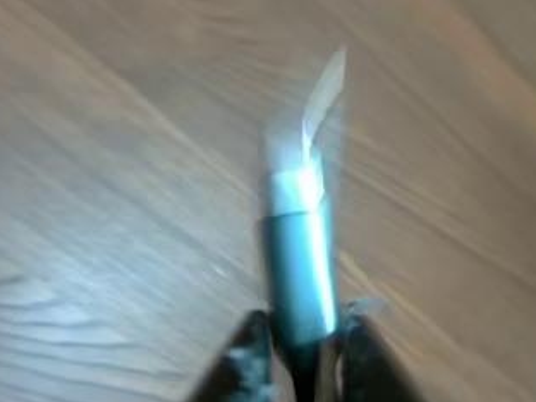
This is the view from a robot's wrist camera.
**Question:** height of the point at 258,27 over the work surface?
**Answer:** around 0.000 m

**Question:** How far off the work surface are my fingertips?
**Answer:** around 0.360 m

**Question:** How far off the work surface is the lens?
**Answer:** around 0.445 m

